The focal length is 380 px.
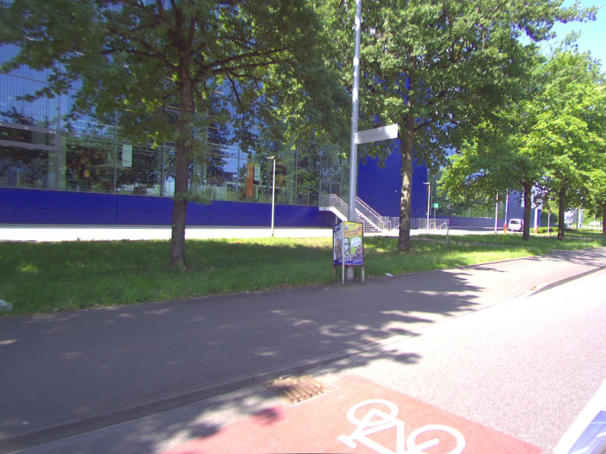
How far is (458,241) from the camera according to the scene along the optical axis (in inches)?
810

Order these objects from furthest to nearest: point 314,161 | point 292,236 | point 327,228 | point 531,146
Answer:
point 314,161 → point 327,228 → point 531,146 → point 292,236

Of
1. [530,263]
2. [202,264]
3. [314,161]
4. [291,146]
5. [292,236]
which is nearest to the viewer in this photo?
[202,264]

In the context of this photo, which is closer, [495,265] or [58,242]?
[495,265]

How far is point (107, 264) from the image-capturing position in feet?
29.8

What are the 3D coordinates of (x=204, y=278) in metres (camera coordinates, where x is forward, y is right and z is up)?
(6.97, -1.81, -0.92)

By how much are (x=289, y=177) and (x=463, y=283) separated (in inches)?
1557

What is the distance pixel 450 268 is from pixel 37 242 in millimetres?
12835

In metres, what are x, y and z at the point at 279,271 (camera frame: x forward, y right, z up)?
(7.43, -0.46, -0.85)

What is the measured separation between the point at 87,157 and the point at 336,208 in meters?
20.2

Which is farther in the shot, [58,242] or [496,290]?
[58,242]

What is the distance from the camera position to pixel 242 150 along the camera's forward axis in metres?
13.6

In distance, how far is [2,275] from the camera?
25.3 feet

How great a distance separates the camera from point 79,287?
6416mm

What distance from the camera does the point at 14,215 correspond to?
18.4 m

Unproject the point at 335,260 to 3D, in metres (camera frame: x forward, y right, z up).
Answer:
(8.15, 0.70, -0.71)

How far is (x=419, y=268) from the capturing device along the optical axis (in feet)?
32.5

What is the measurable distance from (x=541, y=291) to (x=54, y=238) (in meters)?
15.4

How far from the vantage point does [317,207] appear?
31713mm

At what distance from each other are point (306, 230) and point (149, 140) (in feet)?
45.5

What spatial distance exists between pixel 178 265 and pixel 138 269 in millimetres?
883

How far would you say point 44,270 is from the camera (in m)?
8.00

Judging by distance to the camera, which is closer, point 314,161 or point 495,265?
point 495,265
